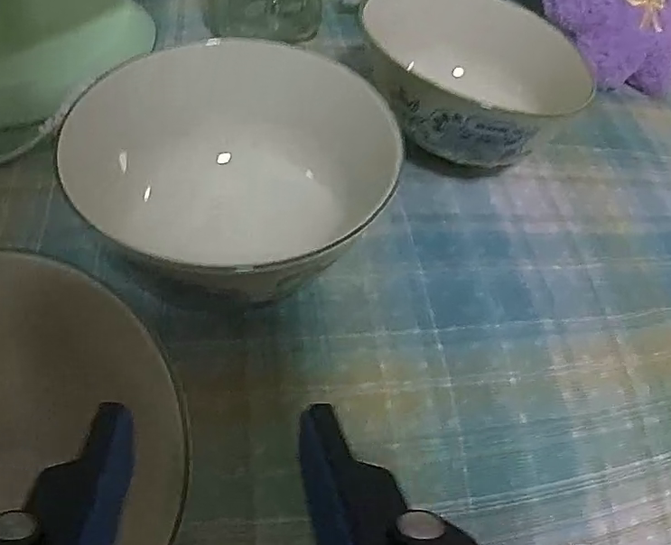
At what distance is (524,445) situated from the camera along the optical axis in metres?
0.209

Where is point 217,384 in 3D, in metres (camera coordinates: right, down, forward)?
(-0.044, 0.043, 0.206)

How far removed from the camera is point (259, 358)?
0.216 metres

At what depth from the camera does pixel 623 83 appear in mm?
395

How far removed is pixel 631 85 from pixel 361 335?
1.100 feet

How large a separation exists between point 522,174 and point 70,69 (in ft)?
0.885

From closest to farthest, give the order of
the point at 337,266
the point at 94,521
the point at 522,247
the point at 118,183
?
the point at 94,521 < the point at 118,183 < the point at 337,266 < the point at 522,247

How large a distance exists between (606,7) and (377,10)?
7.99 inches

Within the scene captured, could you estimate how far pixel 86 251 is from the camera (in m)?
0.234

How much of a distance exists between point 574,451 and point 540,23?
0.226 meters

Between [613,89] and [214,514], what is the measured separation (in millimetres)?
403

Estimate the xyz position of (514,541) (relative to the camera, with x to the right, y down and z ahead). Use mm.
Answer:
(72, 99, 185)

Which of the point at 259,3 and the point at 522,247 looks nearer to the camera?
the point at 522,247

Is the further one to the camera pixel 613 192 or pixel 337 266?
pixel 613 192

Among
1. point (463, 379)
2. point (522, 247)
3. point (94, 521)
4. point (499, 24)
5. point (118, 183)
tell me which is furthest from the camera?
point (499, 24)

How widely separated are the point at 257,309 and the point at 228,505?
0.269 ft

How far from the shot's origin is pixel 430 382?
8.67 inches

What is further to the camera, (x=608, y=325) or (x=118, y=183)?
(x=608, y=325)

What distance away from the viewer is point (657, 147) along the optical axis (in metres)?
0.348

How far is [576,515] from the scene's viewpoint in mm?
193

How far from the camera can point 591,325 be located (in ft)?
0.815

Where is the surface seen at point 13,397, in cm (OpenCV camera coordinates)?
(-10.0, 4.0, 15.2)

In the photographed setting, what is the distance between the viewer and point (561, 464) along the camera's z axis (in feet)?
0.675
